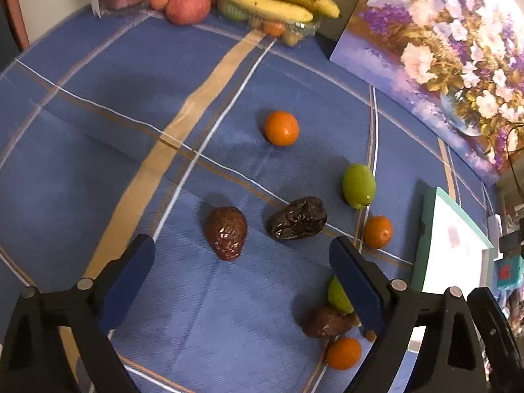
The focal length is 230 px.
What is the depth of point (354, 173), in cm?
22.1
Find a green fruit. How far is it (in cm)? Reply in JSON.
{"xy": [359, 185], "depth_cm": 21.3}
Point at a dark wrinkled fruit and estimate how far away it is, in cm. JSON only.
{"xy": [297, 219], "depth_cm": 19.2}
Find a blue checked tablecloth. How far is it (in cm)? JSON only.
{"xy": [69, 140], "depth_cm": 20.0}
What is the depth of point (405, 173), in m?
0.273
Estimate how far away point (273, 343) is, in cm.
16.0
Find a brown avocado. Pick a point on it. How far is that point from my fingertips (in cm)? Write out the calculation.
Where the fingertips would meet: at (239, 230), depth ≈ 13.1 cm
Brown avocado: at (226, 233), depth ≈ 17.3 cm
Ahead = object depth - fingertip depth = 17.3 - 13.1 = 4.2 cm
Right of the fingertips ≈ -1.0 cm
Down from the fingertips ≈ 1.4 cm
Distance = √(ahead² + right² + down²) = √(4.2² + (-1.0)² + 1.4²) = 4.5 cm
